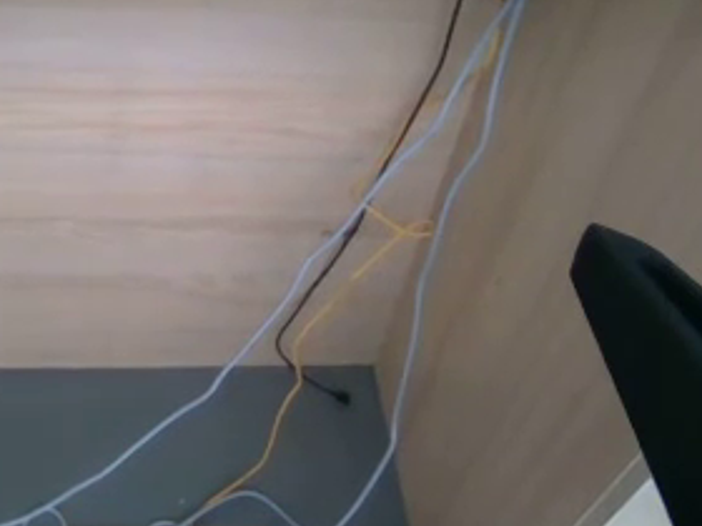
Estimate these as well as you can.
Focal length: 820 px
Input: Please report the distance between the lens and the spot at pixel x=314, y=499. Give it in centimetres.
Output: Roughly 125.0 cm from the viewpoint.
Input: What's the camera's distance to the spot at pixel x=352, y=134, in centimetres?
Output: Roughly 106.4 cm.
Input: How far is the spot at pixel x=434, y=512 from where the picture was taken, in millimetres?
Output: Approximately 1178 mm.
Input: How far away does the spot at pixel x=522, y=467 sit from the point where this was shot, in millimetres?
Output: 948 mm, roughly.
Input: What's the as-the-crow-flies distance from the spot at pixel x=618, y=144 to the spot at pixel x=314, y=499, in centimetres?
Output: About 70.3 cm, straight-line.
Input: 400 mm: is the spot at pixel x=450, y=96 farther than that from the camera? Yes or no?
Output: Yes
